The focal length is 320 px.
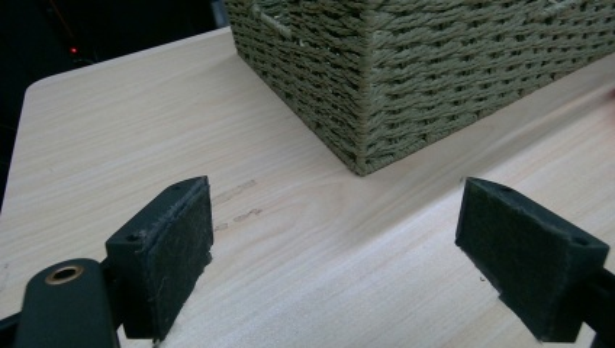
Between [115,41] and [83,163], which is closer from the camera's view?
[83,163]

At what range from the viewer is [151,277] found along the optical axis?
0.066 m

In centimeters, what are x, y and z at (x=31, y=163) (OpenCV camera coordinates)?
(-23.8, -1.0, 26.9)

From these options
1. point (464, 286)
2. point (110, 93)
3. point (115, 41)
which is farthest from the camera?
point (115, 41)

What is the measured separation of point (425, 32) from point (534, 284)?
0.500 ft

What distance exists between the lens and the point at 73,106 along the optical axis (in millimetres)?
332

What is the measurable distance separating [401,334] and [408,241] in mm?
54

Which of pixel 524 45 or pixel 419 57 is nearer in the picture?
pixel 419 57

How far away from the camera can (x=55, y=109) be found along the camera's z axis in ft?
1.082

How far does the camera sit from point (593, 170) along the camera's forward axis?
213 millimetres

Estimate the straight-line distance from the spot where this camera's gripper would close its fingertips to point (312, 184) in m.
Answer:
0.111

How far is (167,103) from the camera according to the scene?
31.9 centimetres

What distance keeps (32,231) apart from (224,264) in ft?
0.470

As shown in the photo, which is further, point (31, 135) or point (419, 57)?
point (31, 135)

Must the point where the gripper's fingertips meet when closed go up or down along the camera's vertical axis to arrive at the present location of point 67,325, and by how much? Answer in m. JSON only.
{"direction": "down", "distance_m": 0.016}

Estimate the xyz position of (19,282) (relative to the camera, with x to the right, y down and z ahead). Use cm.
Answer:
(-17.3, 6.5, 18.8)

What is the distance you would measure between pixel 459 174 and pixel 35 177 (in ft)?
1.081

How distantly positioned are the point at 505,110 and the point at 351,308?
216mm

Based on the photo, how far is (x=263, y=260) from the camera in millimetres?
186

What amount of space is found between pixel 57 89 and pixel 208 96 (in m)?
0.193

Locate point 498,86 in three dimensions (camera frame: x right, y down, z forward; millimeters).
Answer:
(149, -69, 244)

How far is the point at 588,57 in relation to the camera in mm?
292

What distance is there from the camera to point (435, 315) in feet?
0.512

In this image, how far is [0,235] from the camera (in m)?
0.215

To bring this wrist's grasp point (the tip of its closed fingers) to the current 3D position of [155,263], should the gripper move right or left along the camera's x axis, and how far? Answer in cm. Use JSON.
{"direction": "left", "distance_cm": 4.2}

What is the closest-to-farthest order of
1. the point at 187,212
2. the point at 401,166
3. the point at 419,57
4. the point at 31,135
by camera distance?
the point at 187,212, the point at 419,57, the point at 401,166, the point at 31,135

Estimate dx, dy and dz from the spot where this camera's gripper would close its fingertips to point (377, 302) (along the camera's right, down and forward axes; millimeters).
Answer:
(27, 59, 49)
